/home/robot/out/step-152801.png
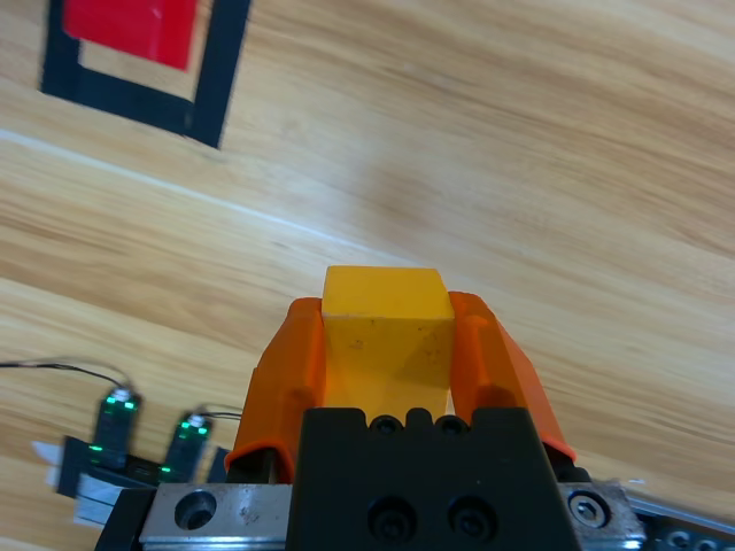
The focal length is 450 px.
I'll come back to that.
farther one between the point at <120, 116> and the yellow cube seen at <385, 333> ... The point at <120, 116>.
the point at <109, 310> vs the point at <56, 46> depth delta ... 50 millimetres.
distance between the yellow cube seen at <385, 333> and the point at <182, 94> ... 194 millimetres.
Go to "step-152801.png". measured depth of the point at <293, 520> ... 64 millimetres.
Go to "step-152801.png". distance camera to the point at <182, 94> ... 244 millimetres.
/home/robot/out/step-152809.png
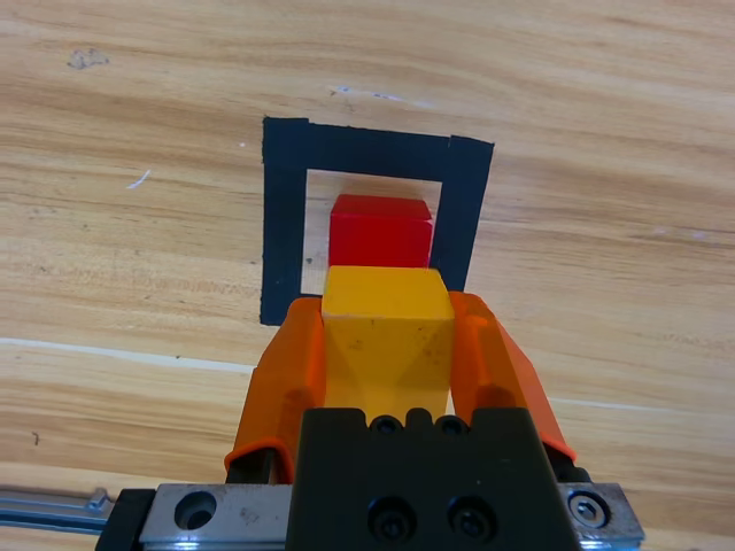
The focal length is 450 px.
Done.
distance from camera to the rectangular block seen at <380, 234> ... 173 millimetres.
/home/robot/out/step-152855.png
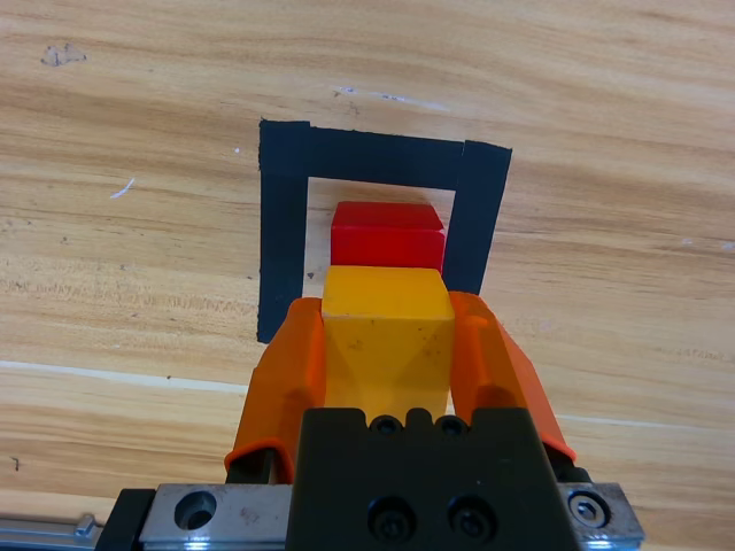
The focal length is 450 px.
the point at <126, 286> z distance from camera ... 210 millimetres.
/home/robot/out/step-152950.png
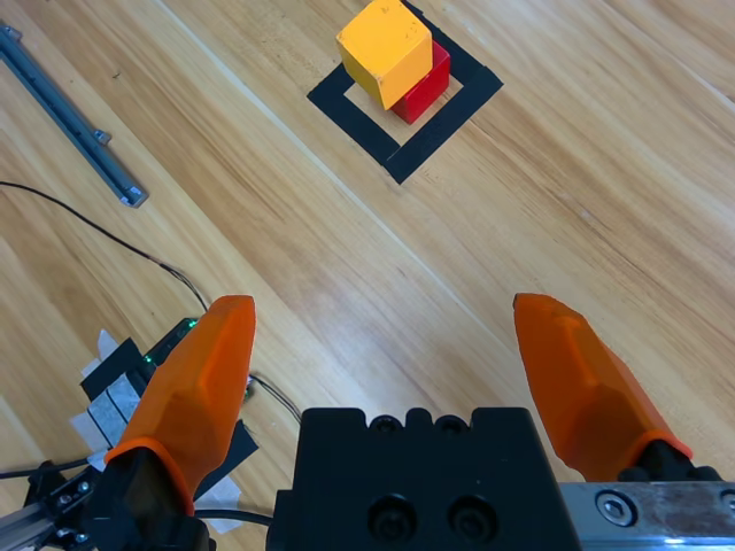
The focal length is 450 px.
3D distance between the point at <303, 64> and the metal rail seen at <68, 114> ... 196 millimetres.
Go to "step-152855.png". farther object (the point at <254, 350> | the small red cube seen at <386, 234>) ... The point at <254, 350>.
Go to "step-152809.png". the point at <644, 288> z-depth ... 223 millimetres.
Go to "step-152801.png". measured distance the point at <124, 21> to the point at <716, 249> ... 357 millimetres.
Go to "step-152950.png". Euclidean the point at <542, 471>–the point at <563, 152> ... 285 millimetres.
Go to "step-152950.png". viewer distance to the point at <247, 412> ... 328 millimetres.
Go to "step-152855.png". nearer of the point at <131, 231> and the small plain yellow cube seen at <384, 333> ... The small plain yellow cube seen at <384, 333>.
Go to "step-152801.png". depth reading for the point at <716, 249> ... 266 millimetres.
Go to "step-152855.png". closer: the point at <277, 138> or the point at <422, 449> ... The point at <422, 449>.
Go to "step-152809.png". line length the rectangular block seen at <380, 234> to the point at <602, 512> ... 118 millimetres.
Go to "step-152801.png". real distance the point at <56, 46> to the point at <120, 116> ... 45 millimetres.
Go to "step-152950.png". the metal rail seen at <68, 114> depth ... 360 millimetres.
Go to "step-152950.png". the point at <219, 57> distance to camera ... 356 millimetres.
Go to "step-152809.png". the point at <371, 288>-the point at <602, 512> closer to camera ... The point at <602, 512>.
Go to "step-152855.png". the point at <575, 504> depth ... 77 millimetres.
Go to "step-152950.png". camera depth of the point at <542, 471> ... 71 millimetres.
